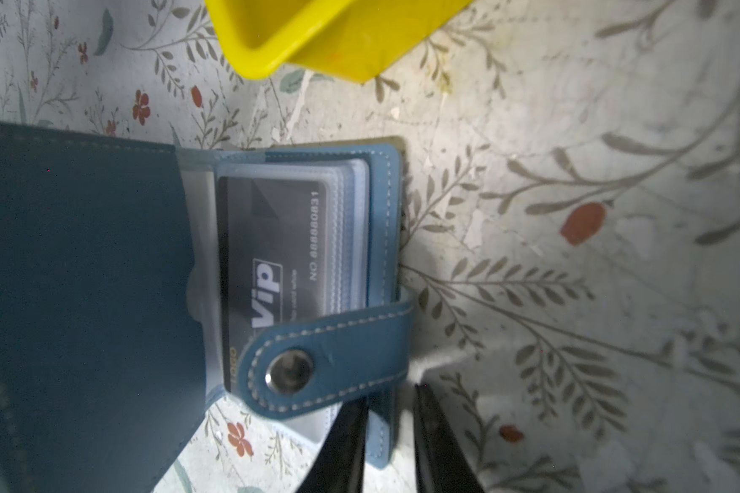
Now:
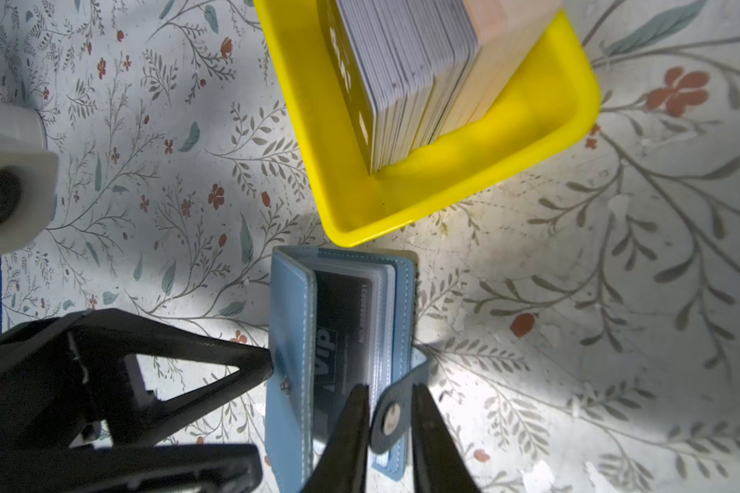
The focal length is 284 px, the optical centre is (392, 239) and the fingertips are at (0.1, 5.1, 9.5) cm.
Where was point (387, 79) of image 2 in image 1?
out of view
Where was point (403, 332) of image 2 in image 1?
[384, 260]
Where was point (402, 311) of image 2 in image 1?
[382, 229]
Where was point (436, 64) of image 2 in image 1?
out of view
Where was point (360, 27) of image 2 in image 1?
out of view
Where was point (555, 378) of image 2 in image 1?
[641, 309]
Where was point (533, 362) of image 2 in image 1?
[602, 284]
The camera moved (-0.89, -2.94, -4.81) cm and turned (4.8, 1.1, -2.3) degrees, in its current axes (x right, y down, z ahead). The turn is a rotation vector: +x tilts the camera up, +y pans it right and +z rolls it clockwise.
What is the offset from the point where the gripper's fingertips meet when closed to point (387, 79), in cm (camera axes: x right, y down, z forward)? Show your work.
In image 1: out of view, so can't triangulate
Estimated depth ≈ 8.9 cm
Right of the camera ≈ -0.2 cm
Down from the camera ≈ -4.7 cm
Offset = (right, down, depth) − fingertips = (-0.2, -4.7, 8.9) − (0.1, 5.1, 9.5) = (-0.3, -9.8, -0.6) cm
If I closed now, would that point be between the fingertips? no
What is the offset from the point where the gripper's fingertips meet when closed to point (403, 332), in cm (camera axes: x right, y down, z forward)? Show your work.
In image 1: (384, 260)
Lens distortion: small, but non-square pixels can throw off triangulation
Estimated depth ≈ 13.2 cm
Right of the camera ≈ 0.5 cm
Down from the camera ≈ 4.0 cm
Offset = (right, down, depth) − fingertips = (0.5, 4.0, 13.2) − (0.1, 5.1, 9.5) = (0.4, -1.1, 3.7) cm
If I closed now, would that point be between the fingertips? no
